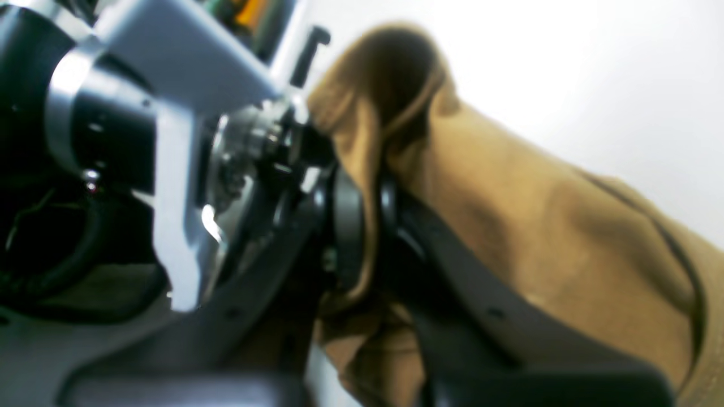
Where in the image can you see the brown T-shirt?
(509, 226)

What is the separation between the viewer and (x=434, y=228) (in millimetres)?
83

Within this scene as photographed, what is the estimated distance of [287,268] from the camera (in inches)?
2.74

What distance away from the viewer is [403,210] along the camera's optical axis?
0.091 meters

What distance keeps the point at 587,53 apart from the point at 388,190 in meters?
0.121

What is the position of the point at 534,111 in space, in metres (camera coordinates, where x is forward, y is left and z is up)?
(0.149, -0.083, 0.045)

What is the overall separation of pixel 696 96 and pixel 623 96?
24 millimetres

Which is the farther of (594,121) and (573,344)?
(594,121)

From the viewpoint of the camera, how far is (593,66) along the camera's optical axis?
5.41 inches

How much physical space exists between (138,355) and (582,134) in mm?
171

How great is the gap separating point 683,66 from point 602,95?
0.093 ft

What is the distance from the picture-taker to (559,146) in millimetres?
144

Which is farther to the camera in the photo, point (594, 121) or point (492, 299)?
point (594, 121)

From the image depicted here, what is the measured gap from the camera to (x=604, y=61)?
13.5cm

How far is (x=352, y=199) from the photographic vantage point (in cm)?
9.2

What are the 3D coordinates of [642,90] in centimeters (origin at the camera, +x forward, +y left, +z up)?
(12.9, -11.8, 4.8)

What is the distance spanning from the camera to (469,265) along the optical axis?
6.9 cm

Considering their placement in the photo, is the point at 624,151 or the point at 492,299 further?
the point at 624,151
